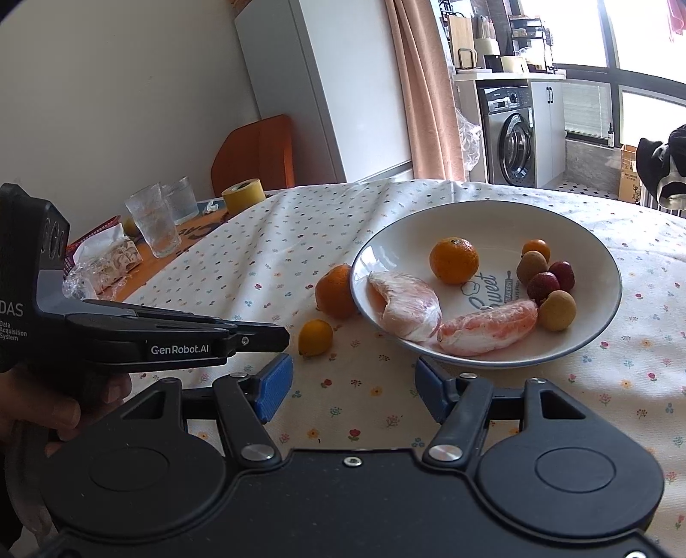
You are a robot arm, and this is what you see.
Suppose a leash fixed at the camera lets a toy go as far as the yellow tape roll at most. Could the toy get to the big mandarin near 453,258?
yes
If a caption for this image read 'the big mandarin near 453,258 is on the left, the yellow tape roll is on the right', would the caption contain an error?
yes
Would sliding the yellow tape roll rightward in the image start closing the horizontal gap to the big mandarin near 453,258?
yes
